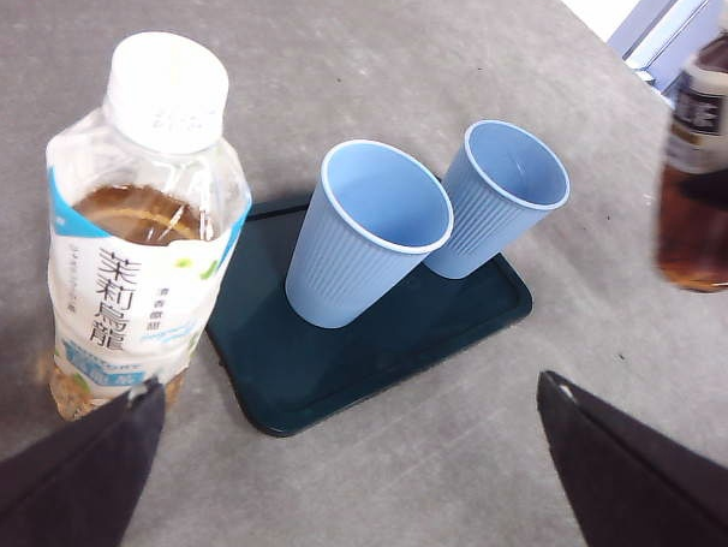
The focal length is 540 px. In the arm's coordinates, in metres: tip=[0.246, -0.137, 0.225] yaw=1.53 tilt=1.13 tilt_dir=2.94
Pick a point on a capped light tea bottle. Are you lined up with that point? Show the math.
Capped light tea bottle: at (141, 236)
Spot straight below the gripper: below the picture
Error right in the picture ≈ -0.059 m
Error up in the picture ≈ 0.053 m
Picture right, in the arm's axes = (cos(yaw), sin(yaw)) = (cos(1.53), sin(1.53)) = (0.041, 0.999)
Picture up, in the arm's axes = (-sin(yaw), cos(yaw)) = (-0.999, 0.041)
Move = error right * picture right + error up * picture up = -0.059 * (0.041, 0.999) + 0.053 * (-0.999, 0.041) = (-0.055, -0.057) m
New position = tip + move = (0.246, -0.137) + (-0.055, -0.057) = (0.191, -0.194) m
Length of the move = sqrt((-0.055)^2 + (-0.057)^2) = 0.079 m
Lined up (within 0.02 m)? 0.079 >= 0.02, so no
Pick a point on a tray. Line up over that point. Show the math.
Tray: at (321, 380)
Spot straight below the gripper: below the picture
Error right in the picture ≈ 0.044 m
Error up in the picture ≈ 0.117 m
Picture right, in the arm's axes = (cos(yaw), sin(yaw)) = (cos(1.53), sin(1.53)) = (0.041, 0.999)
Picture up, in the arm's axes = (-sin(yaw), cos(yaw)) = (-0.999, 0.041)
Move = error right * picture right + error up * picture up = 0.044 * (0.041, 0.999) + 0.117 * (-0.999, 0.041) = (-0.115, 0.049) m
New position = tip + move = (0.246, -0.137) + (-0.115, 0.049) = (0.131, -0.088) m
Length of the move = sqrt((-0.115)^2 + 0.049^2) = 0.125 m
Lined up before moving (within 0.02 m)? 0.125 >= 0.02, so no
